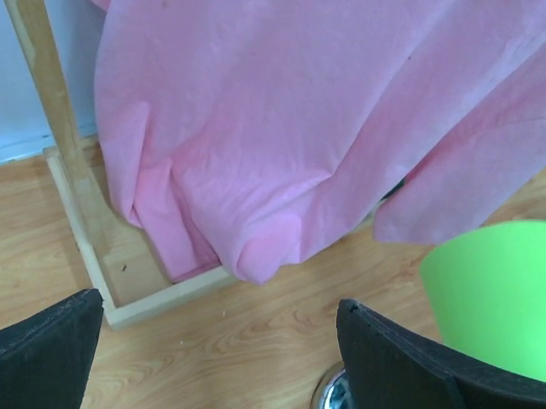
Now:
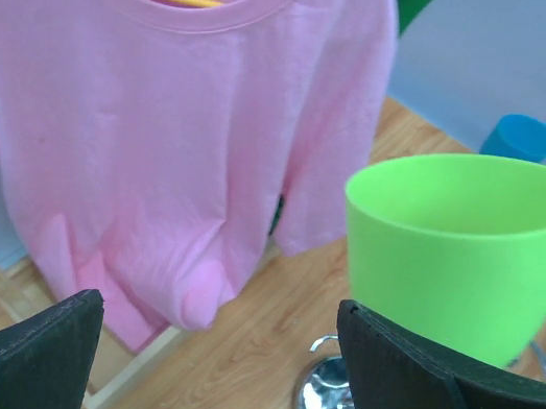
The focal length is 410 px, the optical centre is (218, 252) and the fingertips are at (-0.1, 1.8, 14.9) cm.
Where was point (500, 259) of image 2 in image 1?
out of view
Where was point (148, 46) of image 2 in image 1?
out of view
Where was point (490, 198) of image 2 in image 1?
out of view
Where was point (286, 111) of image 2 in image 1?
[494, 66]
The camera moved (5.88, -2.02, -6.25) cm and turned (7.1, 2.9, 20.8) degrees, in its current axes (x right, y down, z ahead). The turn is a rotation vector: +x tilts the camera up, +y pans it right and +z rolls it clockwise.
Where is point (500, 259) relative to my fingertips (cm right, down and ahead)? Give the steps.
In image 1: out of view, so can't triangulate
Depth: about 12.6 cm
Right of the camera = (x - centre x) * depth / focal length = (500 - 218) * 12.6 / 410 = 8.7 cm
Down from the camera = (y - centre y) * depth / focal length = (259 - 252) * 12.6 / 410 = 0.2 cm
Offset = (right, down, depth) - fingertips = (8.7, 0.2, 12.6) - (-0.1, 1.8, 14.9) = (8.8, -1.6, -2.3) cm
Would closing now pinch that exact spot? no
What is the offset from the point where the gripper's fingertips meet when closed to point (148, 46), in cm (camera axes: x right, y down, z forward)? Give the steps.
In image 1: out of view, so can't triangulate
Depth: about 33.4 cm
Right of the camera: about -5.7 cm
Down from the camera: about -17.0 cm
Offset = (right, down, depth) - fingertips = (-5.7, -17.0, 33.4) - (-0.1, 1.8, 14.9) = (-5.6, -18.8, 18.5) cm
Would closing now pinch that exact spot? no
